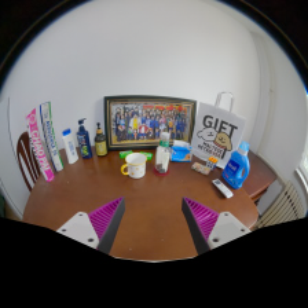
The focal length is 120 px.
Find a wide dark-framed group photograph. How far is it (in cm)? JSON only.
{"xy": [150, 120], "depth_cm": 73.4}
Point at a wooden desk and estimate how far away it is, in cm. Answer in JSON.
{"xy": [151, 206], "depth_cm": 42.4}
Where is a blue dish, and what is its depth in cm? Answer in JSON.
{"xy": [180, 151], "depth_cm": 68.0}
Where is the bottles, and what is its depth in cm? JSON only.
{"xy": [84, 140], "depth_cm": 57.9}
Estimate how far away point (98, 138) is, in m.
0.613
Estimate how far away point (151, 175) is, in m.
0.580
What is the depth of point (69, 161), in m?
0.570
